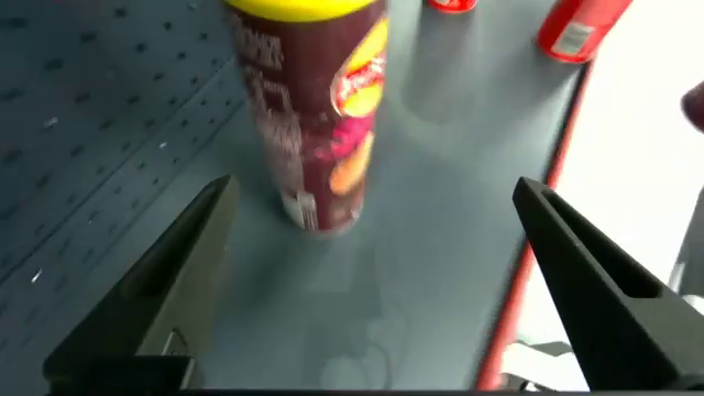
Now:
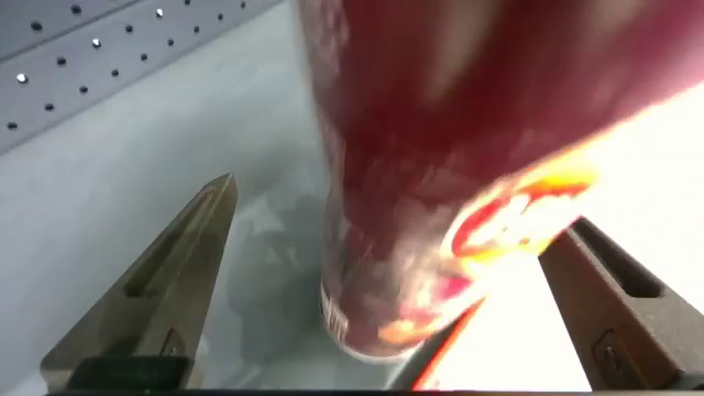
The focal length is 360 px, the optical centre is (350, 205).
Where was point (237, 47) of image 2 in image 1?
hidden
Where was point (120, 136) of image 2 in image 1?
hidden
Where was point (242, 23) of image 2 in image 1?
hidden
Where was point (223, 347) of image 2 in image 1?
[378, 347]
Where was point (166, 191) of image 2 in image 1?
[282, 241]
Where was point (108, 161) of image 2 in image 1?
hidden
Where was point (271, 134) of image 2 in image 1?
hidden
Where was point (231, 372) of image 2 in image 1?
[391, 362]
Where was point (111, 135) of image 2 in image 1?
hidden
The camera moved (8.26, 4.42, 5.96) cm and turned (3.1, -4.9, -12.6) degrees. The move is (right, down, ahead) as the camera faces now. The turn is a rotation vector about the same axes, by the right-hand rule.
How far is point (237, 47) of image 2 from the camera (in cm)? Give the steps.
In image 1: hidden, so can't triangulate
Depth ≈ 31.0 cm
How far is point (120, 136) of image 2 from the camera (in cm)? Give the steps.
In image 1: hidden, so can't triangulate
Depth ≈ 25.6 cm
